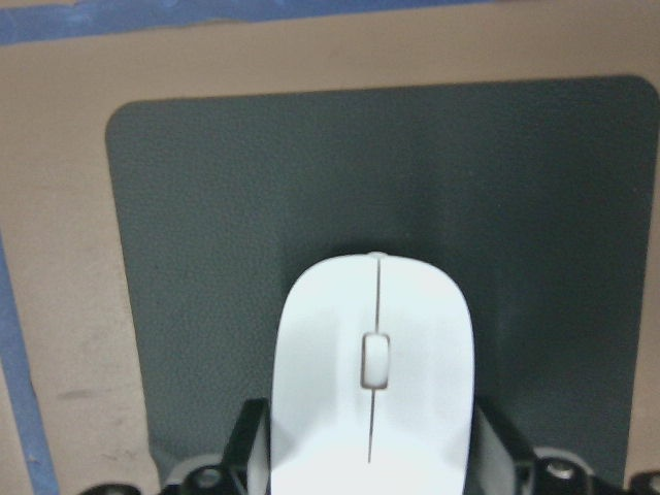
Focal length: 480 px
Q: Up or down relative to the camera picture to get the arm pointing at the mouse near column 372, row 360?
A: up
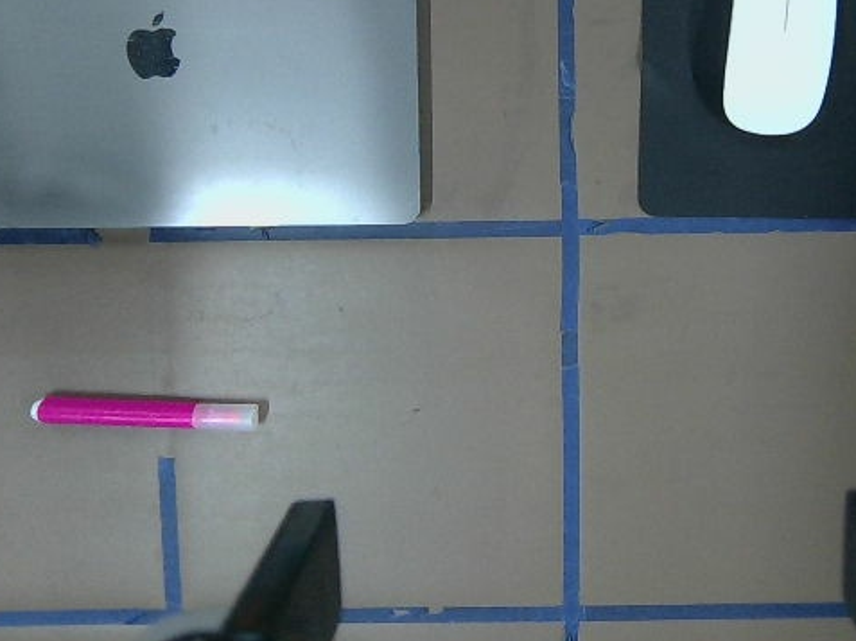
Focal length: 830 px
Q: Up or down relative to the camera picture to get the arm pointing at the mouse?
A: up
